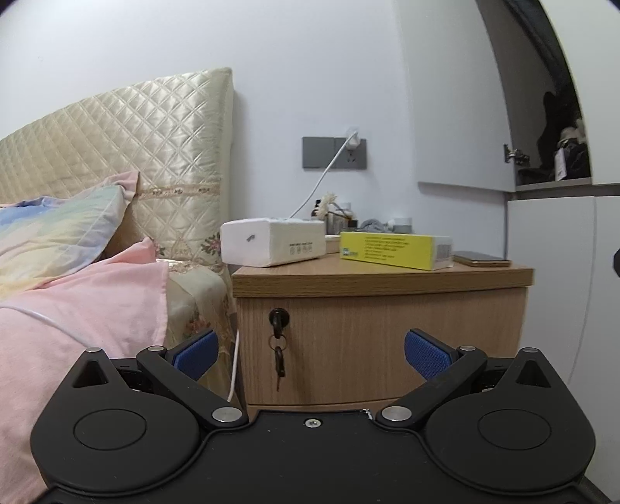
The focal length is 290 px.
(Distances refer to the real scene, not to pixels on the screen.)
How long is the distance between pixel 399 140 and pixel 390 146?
0.035 meters

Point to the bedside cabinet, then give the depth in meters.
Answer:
(381, 330), 0.323 meters

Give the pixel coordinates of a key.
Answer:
[278, 322]

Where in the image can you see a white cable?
(321, 178)

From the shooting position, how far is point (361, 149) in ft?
2.394

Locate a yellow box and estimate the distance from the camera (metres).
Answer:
[395, 250], 0.352 metres

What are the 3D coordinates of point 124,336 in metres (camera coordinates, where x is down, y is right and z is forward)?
(0.073, -0.182, 0.226)

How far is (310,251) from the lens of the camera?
1.346 feet

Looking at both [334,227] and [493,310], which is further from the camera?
[334,227]

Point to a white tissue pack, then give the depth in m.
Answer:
(271, 242), 0.335 m

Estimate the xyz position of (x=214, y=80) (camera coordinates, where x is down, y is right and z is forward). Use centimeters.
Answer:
(-45.2, -25.4, 59.7)

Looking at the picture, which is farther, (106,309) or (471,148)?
(471,148)

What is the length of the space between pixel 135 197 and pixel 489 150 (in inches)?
38.57

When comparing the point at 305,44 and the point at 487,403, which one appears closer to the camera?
the point at 487,403

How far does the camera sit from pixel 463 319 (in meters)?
0.329

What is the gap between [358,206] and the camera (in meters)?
0.748

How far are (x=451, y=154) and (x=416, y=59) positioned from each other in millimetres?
317

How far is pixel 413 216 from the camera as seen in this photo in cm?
76.0

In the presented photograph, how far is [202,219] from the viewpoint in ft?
1.970

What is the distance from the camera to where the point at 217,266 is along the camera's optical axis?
619mm

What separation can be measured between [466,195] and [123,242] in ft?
3.051

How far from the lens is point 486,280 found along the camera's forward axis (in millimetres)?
318
